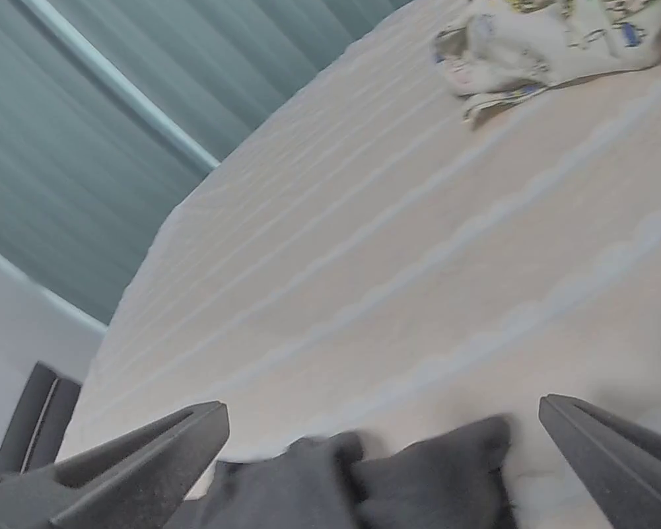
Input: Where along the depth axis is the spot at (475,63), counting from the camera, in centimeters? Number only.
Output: 27.3
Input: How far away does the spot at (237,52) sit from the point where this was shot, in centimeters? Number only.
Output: 125.2
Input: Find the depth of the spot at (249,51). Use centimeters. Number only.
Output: 125.3
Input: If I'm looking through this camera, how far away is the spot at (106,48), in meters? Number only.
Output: 1.180
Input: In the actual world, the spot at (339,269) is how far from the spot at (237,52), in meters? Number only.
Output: 1.351
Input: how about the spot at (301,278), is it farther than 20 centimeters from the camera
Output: yes
